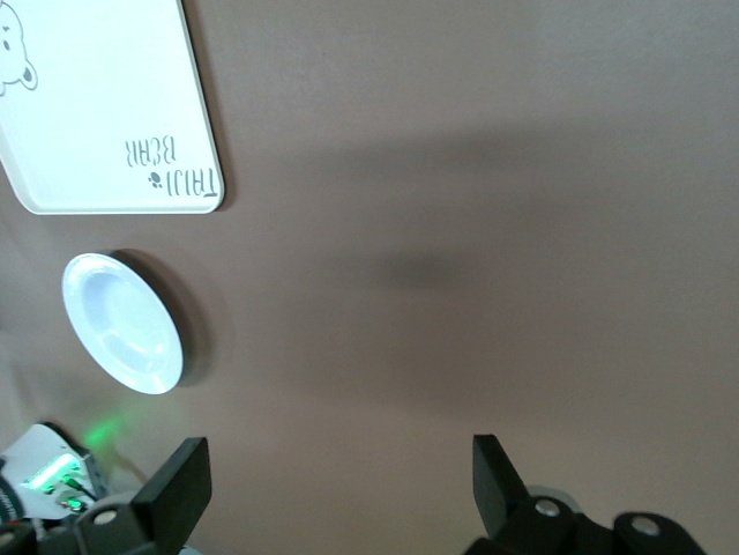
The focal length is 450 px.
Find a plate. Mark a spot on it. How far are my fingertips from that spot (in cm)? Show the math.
Where the fingertips would meet: at (342, 442), depth ≈ 16.4 cm
Plate: at (120, 324), depth ≈ 65.4 cm
Ahead = object depth − fingertip depth = 65.4 − 16.4 = 49.0 cm
Right of the fingertips ≈ -36.0 cm
Down from the fingertips ≈ 0.7 cm
Straight-line distance = √(ahead² + right² + down²) = √(49.0² + (-36.0)² + 0.7²) = 60.8 cm
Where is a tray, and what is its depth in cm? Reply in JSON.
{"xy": [111, 103], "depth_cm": 50.2}
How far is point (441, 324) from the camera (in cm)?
44.0
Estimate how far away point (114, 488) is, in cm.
92.2
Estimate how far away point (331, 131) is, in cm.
40.8
